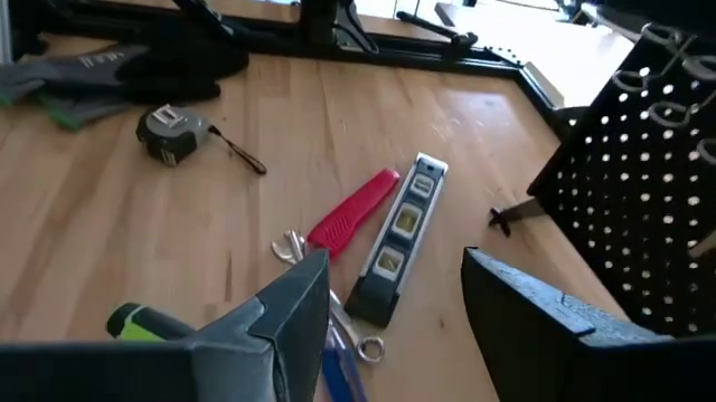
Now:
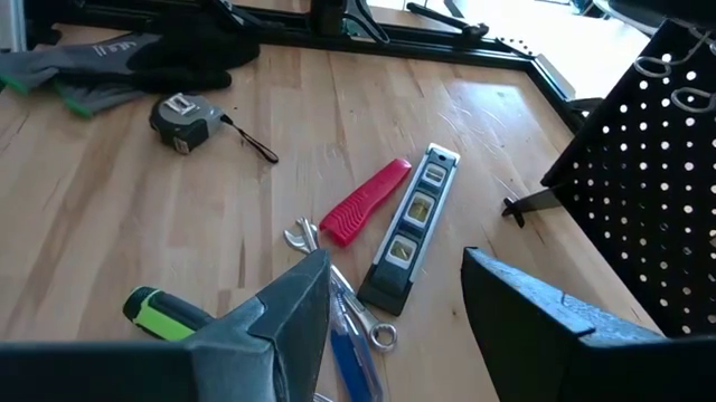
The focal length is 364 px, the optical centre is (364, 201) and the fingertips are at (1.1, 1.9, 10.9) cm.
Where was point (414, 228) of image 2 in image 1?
[402, 239]
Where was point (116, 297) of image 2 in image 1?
[100, 313]
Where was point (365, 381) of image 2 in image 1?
[351, 394]
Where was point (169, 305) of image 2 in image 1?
[154, 321]
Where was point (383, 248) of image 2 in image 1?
[370, 260]
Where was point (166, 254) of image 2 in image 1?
[152, 267]
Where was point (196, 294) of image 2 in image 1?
[182, 308]
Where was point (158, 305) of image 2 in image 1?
[142, 321]
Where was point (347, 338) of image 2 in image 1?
[333, 352]
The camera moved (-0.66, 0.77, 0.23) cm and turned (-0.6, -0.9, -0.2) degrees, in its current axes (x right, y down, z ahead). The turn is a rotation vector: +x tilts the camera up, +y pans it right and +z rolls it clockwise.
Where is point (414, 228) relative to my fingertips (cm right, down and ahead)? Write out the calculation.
Match in image 1: (402, 239)
Lens distortion: small
Corrected for the turn = (402, 239) rotated by (0.6, 0.9, 0.2) degrees = (408, 235)
Disparity in y = 235 - 228 = 7 px, too small to triangulate
Estimated depth ≈ 35.2 cm
Right of the camera = (x - centre x) · depth / focal length = (414 - 364) · 35.2 / 364 = 4.8 cm
Down from the camera = (y - centre y) · depth / focal length = (228 - 201) · 35.2 / 364 = 2.6 cm
From the fingertips = (right, down, depth) - fingertips = (4.8, 2.6, 35.2) - (1.1, 1.9, 10.9) = (3.7, 0.7, 24.3) cm
Between the fingers? no
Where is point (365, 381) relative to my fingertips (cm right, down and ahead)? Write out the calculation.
Match in image 1: (351, 394)
Lens distortion: small
Corrected for the turn = (351, 394) rotated by (0.6, 0.9, 0.2) degrees = (356, 389)
Disparity in x = 356 - 365 = -9 px, too small to triangulate
Estimated depth ≈ 26.3 cm
Right of the camera = (x - centre x) · depth / focal length = (365 - 364) · 26.3 / 364 = 0.1 cm
Down from the camera = (y - centre y) · depth / focal length = (381 - 201) · 26.3 / 364 = 13.0 cm
From the fingertips = (right, down, depth) - fingertips = (0.1, 13.0, 26.3) - (1.1, 1.9, 10.9) = (-1.0, 11.1, 15.4) cm
Between the fingers? no
